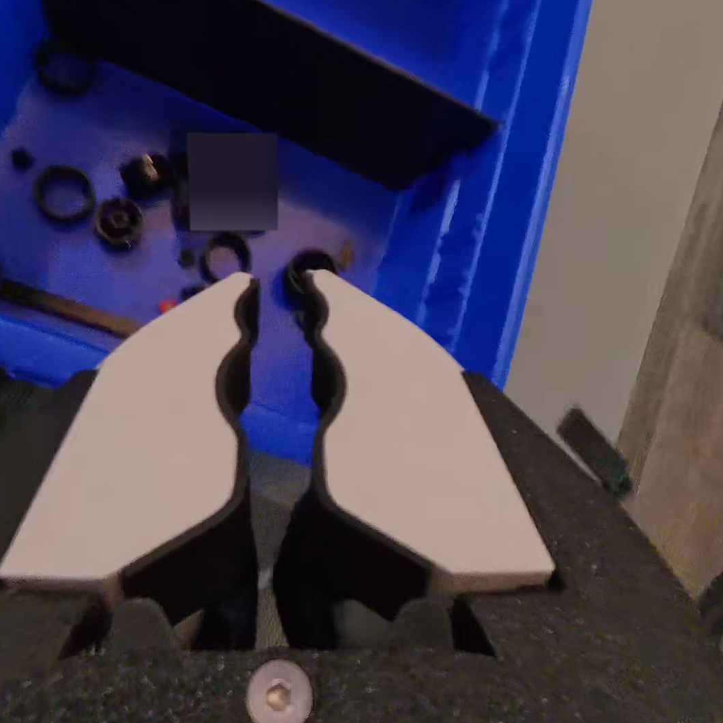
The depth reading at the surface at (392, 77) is 20.9 centimeters.
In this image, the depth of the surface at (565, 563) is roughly 7.2 centimeters.
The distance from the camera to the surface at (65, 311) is 21.5 centimeters.
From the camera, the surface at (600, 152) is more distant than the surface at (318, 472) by 26.8 centimeters.
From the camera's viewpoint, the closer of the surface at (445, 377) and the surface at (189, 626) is the surface at (445, 377).
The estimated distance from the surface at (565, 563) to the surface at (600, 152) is 33.5 centimeters.
